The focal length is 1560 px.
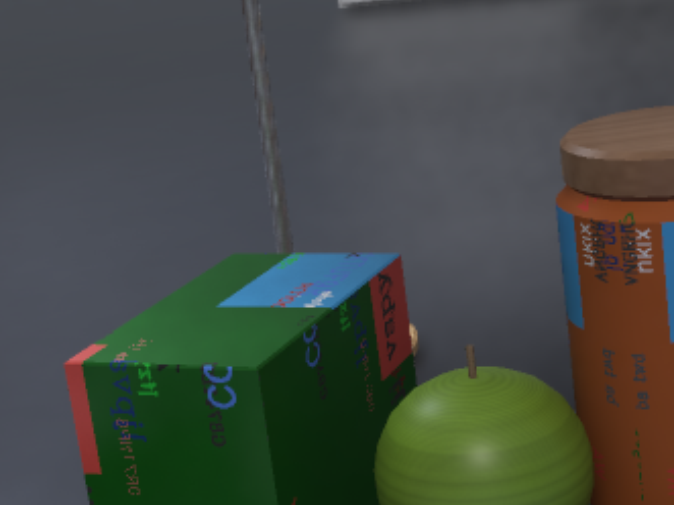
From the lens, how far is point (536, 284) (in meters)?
0.762

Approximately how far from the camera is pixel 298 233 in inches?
35.98

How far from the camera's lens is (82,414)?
0.494 m

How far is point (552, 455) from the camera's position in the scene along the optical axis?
0.458 meters
